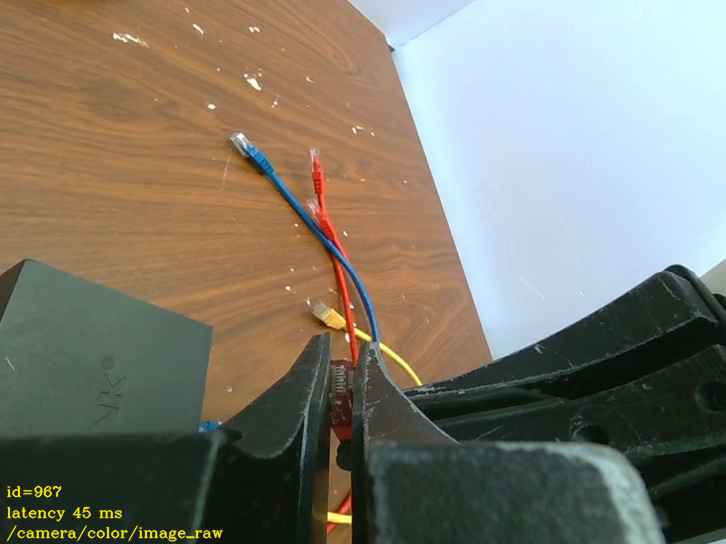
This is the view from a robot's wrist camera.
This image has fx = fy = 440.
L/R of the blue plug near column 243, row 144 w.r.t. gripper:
left
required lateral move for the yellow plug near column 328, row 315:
left
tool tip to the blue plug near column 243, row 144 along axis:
24.4 centimetres
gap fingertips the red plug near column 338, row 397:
3.1 centimetres
